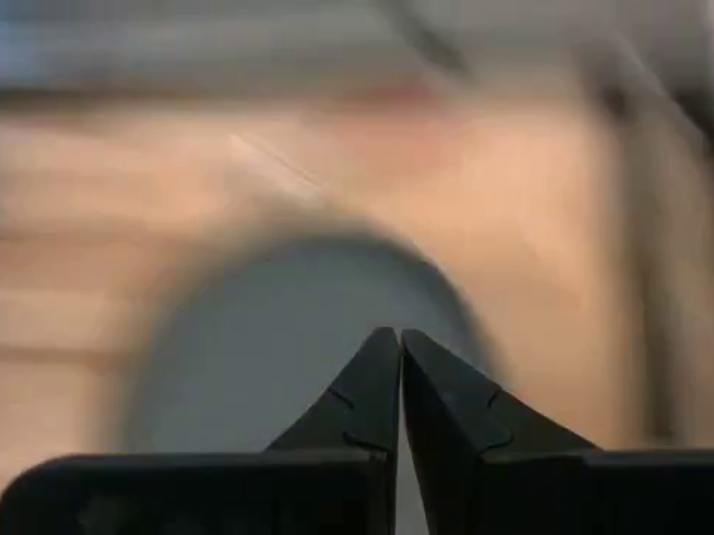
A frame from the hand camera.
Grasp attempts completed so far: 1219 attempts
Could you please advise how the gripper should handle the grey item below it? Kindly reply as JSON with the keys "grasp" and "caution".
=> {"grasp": "close the jaws gently on the rim", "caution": "the view is blurry, so approach slowly and confirm the edge before gripping"}
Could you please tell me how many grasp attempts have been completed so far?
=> 1219 attempts
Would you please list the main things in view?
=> Black gripper jaws, grey plate-like disc, wooden-looking surface
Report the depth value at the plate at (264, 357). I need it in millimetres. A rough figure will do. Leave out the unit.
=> 341
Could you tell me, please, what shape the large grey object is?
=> Round
